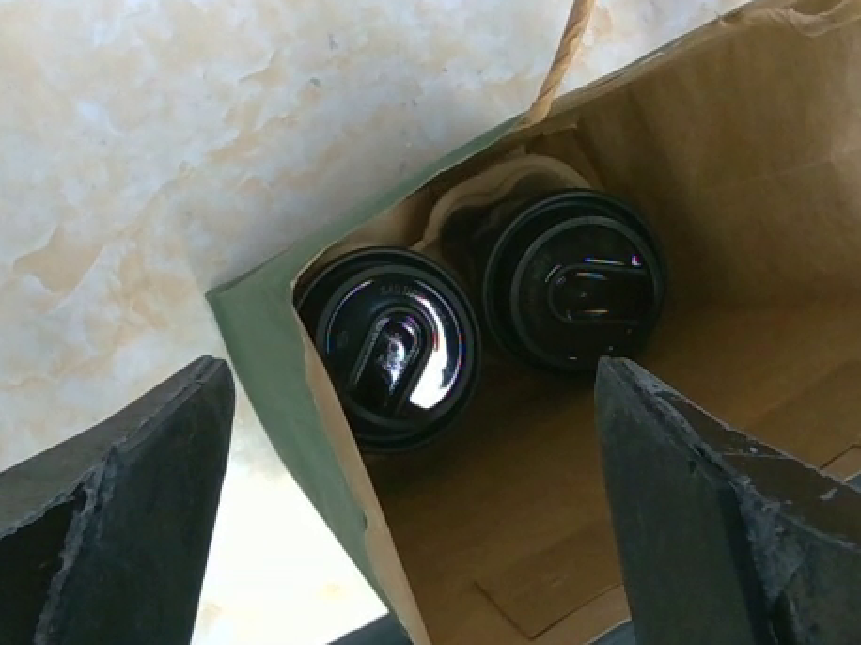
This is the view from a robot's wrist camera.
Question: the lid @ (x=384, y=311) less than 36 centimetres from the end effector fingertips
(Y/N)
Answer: Y

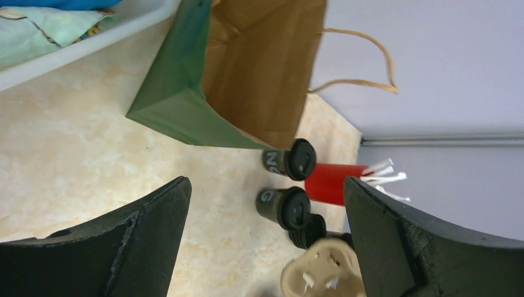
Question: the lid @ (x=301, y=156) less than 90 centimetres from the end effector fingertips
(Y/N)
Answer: Y

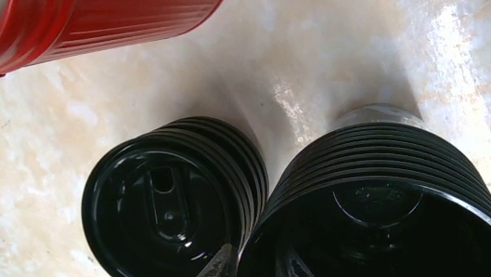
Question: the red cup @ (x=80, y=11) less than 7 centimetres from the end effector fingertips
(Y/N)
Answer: N

